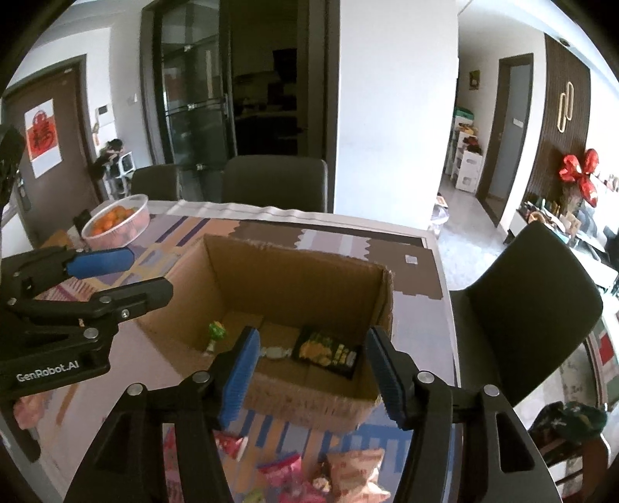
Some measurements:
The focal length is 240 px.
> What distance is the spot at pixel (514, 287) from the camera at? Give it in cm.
~47.0 cm
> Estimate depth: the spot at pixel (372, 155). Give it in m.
~1.158 m
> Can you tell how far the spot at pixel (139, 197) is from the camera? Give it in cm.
~61.0 cm
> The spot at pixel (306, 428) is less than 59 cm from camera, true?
yep
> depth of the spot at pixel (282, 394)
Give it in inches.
~6.1 in
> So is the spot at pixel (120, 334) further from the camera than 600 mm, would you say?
nope
